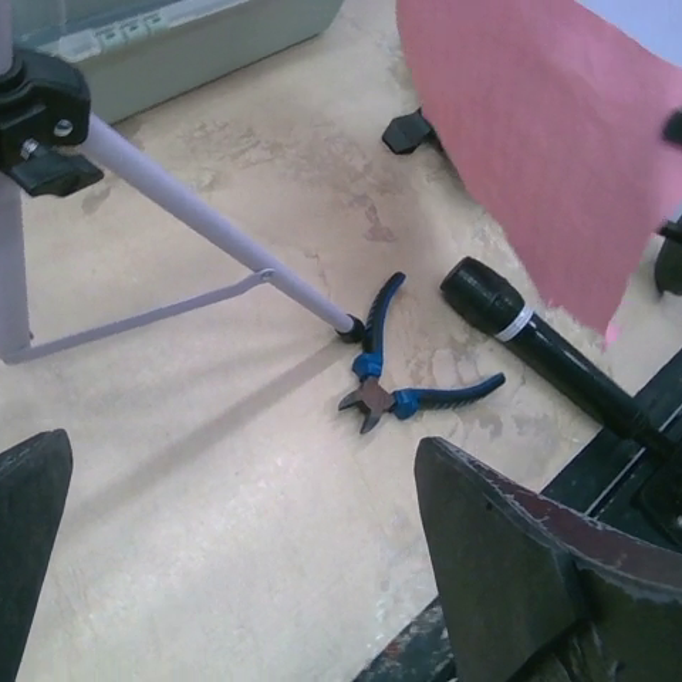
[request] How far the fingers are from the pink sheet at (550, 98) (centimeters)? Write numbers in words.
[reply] Twenty-nine centimetres
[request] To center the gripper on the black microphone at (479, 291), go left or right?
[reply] Right
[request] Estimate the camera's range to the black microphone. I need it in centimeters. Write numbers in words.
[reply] Forty-nine centimetres
